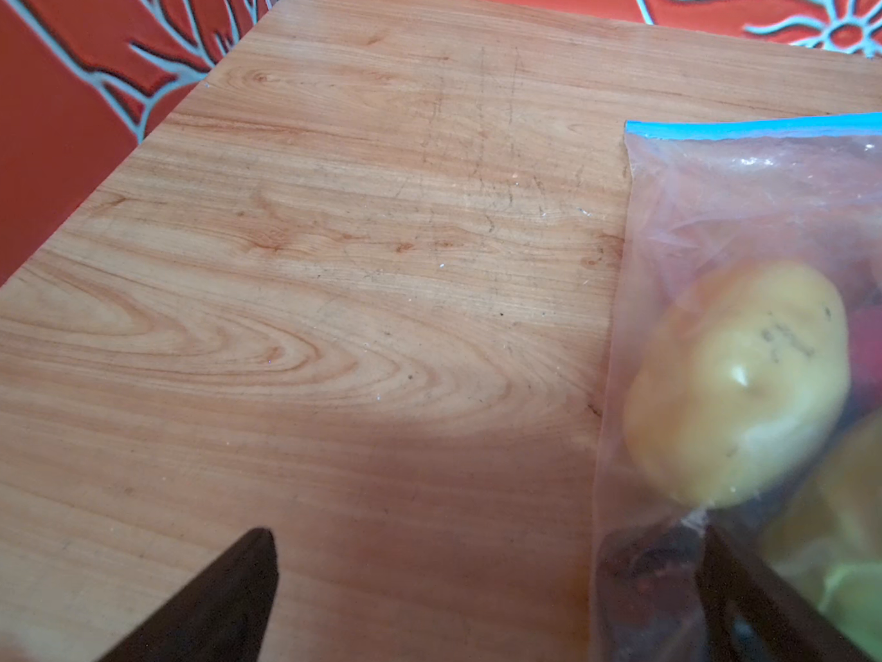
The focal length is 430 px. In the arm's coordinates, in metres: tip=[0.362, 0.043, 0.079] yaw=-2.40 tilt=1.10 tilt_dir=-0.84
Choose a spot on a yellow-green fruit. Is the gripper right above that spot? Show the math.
Yellow-green fruit: at (737, 392)
Where the gripper would land: (475, 585)
Offset right in the image ≈ 0.077 m
Offset up in the image ≈ 0.041 m
Image right, in the arm's axes = (cos(yaw), sin(yaw)) = (cos(-2.40), sin(-2.40)) = (-0.737, -0.675)
Image up, in the arm's axes = (-sin(yaw), cos(yaw)) = (0.675, -0.737)
Move = offset right × image right + offset up × image up = 0.077 × (-0.737, -0.675) + 0.041 × (0.675, -0.737) = (-0.029, -0.082) m
Target = tip + move = (0.362, 0.043) + (-0.029, -0.082) = (0.333, -0.039) m
Distance to move = √((-0.029)² + (-0.082)²) = 0.087 m
Lined up (within 0.02 m)? 0.087 ≥ 0.02, so no
